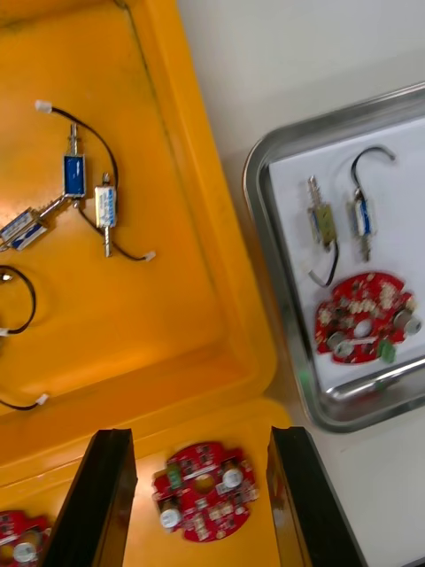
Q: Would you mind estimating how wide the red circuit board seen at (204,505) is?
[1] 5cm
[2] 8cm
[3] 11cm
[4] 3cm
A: 2
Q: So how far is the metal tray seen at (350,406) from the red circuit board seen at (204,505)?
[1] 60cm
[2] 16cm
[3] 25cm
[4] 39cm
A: 2
